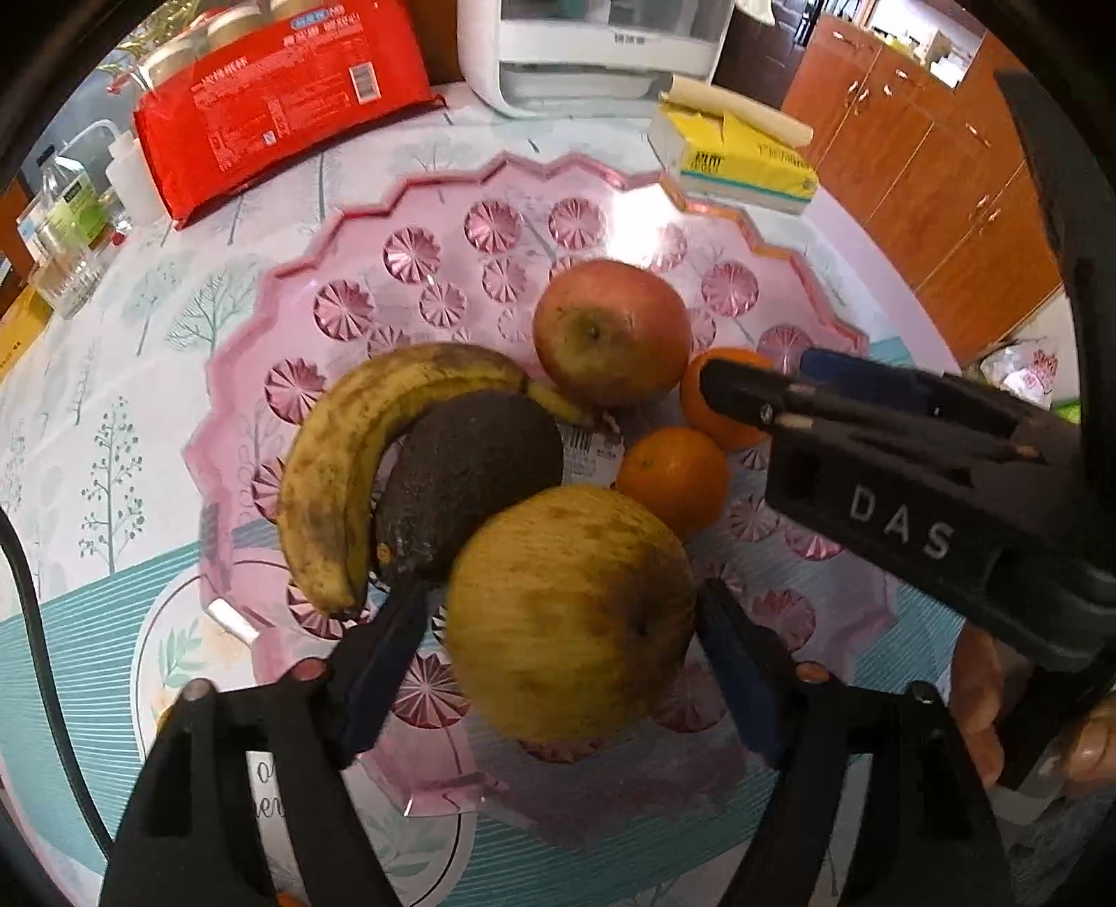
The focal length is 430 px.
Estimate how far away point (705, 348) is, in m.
0.199
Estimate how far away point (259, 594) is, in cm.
10.4
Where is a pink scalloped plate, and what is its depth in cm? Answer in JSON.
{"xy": [432, 257], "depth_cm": 18.3}
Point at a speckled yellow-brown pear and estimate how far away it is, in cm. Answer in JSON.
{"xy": [569, 614], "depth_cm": 7.3}
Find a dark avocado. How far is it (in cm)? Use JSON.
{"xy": [468, 489], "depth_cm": 12.9}
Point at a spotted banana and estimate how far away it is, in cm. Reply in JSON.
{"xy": [348, 453], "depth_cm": 12.5}
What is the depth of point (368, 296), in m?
0.170
